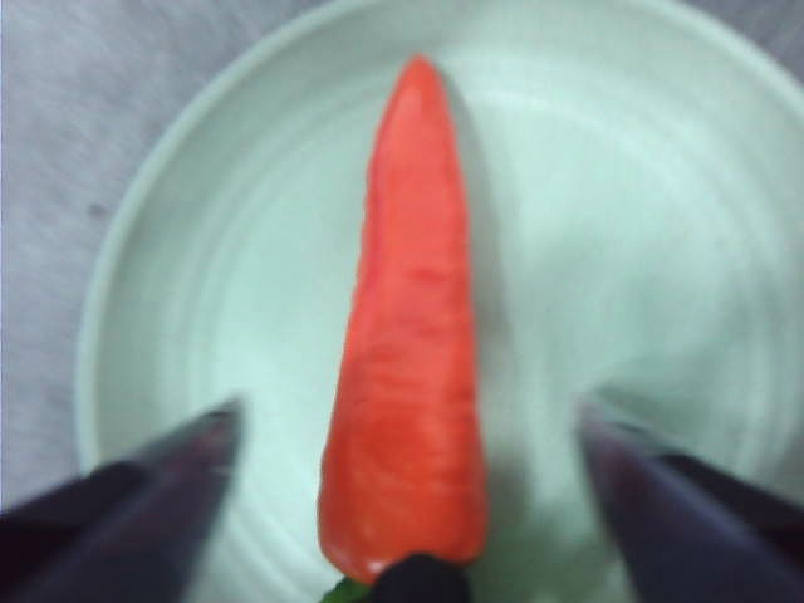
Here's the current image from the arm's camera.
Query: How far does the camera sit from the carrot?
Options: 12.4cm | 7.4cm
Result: 12.4cm
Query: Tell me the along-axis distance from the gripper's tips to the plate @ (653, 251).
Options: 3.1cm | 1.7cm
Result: 3.1cm
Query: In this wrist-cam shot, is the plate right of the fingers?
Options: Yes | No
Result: Yes
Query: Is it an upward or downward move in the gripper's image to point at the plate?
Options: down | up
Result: up
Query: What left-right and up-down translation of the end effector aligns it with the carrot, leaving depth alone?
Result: left: 0.1cm and up: 1.4cm
